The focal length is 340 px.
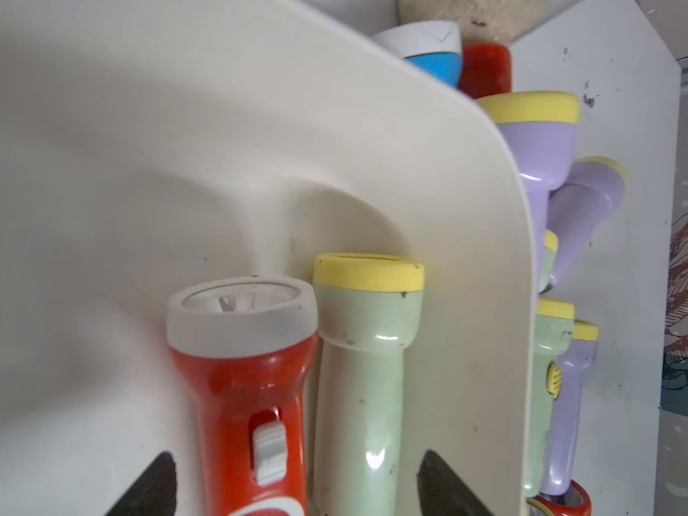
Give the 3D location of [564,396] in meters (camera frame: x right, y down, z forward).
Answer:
(0.155, 0.094, 0.269)

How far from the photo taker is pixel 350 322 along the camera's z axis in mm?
132

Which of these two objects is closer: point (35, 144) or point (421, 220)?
point (35, 144)

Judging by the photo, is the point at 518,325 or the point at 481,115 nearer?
the point at 481,115

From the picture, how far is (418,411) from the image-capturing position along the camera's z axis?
15.3 cm

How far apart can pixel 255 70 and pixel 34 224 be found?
78mm

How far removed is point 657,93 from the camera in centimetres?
52.8

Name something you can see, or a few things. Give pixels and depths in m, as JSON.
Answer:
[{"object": "red flashlight", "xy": [247, 396], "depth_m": 0.095}, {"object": "pale green flashlight", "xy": [365, 396], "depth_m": 0.138}]

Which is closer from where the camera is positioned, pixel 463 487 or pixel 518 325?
pixel 463 487

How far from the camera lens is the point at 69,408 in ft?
0.32

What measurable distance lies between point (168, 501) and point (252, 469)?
0.02 m

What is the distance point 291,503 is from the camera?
110 mm

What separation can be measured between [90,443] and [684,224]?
83.7 cm

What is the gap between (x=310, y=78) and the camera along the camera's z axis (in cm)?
8.8

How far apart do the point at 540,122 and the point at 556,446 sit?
0.23 meters

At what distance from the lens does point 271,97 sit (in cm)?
9.5

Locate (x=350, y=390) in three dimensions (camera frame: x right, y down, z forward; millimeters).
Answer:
(2, 50, 138)

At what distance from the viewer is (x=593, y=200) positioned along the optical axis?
290 millimetres
